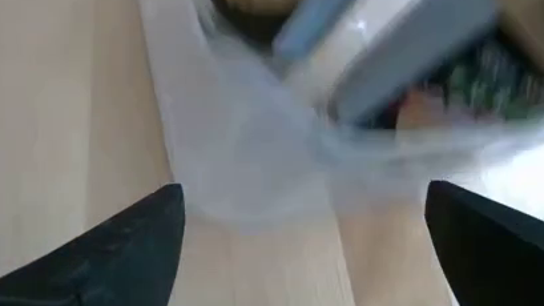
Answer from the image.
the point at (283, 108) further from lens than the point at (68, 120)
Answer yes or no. Yes.
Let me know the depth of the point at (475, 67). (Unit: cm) 12.3 centimetres.
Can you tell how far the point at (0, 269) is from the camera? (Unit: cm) About 12.5 centimetres.
